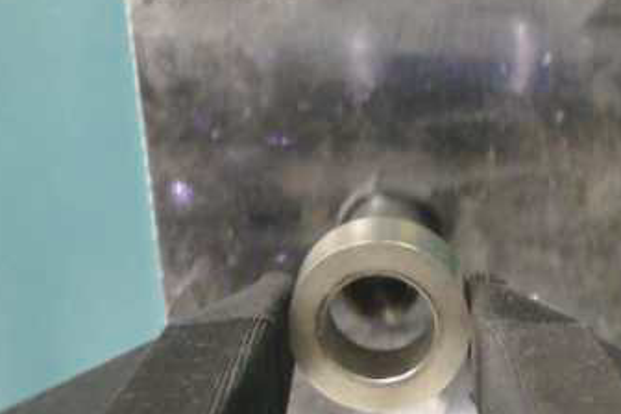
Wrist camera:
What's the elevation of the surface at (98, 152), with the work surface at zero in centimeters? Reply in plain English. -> The surface at (98, 152) is 0 cm above the work surface.
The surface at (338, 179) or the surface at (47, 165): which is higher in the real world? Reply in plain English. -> The one that's higher is the surface at (338, 179).
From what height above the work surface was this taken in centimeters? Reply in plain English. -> The camera is 24 cm above the work surface.
